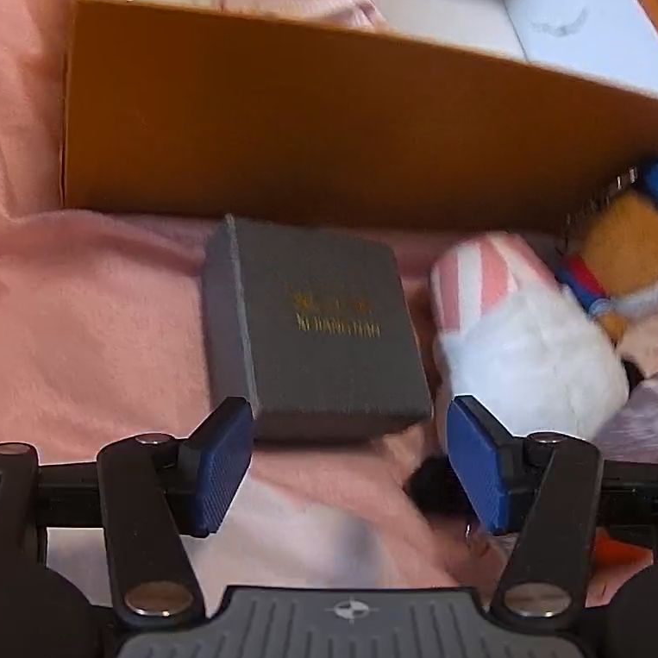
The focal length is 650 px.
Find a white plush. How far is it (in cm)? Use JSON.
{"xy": [521, 338], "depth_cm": 24.0}
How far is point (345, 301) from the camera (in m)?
0.234
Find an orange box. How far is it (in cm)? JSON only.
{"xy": [348, 122], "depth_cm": 23.2}
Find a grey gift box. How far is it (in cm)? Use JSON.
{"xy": [322, 342], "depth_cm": 21.8}
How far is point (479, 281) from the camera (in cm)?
25.9
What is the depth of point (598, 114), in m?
0.253
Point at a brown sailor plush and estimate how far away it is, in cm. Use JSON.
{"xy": [650, 235], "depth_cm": 26.9}
